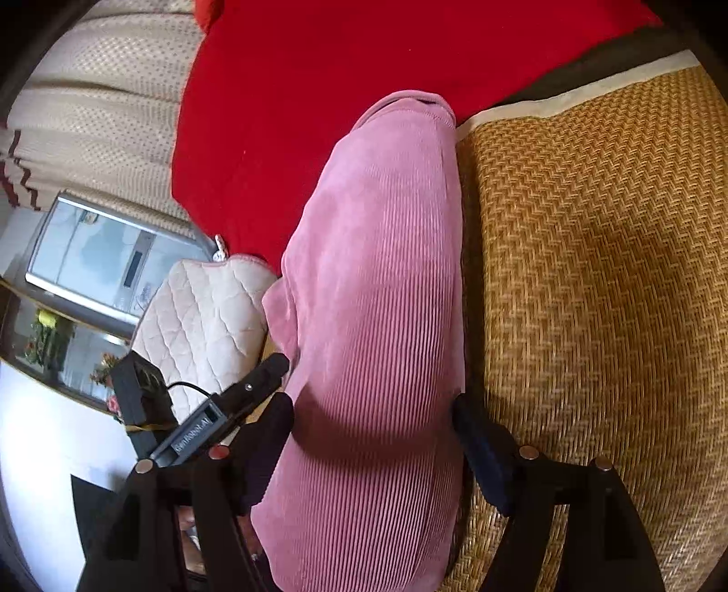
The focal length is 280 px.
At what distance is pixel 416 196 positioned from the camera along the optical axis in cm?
13.4

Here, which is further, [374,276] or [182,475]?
[374,276]

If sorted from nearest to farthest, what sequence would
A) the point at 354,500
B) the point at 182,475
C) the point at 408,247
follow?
the point at 182,475
the point at 354,500
the point at 408,247

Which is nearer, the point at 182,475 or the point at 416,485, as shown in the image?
the point at 182,475

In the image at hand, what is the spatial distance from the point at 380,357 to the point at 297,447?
5.3 centimetres

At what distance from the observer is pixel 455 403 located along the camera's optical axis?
10.7cm

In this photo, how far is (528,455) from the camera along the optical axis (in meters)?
0.071

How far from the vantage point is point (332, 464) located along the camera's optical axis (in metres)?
0.099

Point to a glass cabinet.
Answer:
(105, 264)

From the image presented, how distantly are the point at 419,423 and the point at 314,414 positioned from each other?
43 millimetres

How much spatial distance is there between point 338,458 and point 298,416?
0.027m

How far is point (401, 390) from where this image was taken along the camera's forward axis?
10.6 centimetres

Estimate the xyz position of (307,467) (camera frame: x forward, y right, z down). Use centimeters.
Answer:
(10.3, -2.5, 6.3)

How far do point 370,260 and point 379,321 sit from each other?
0.099 feet

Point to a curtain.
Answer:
(91, 105)

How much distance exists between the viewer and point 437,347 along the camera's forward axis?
11.4 centimetres

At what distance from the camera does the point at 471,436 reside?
0.296 ft

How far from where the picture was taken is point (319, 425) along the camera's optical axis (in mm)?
108

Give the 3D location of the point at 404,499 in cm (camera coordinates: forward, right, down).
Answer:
(9.2, 1.4, 7.1)
